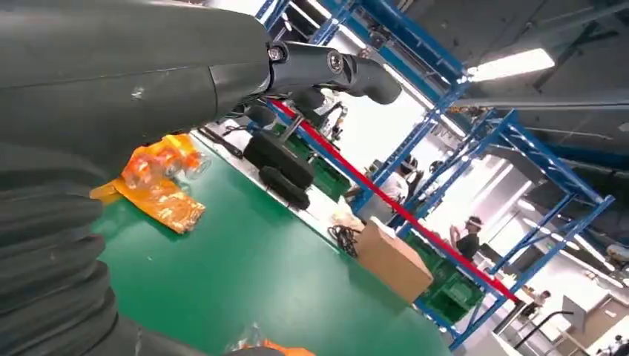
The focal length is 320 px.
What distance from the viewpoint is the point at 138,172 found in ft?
1.664
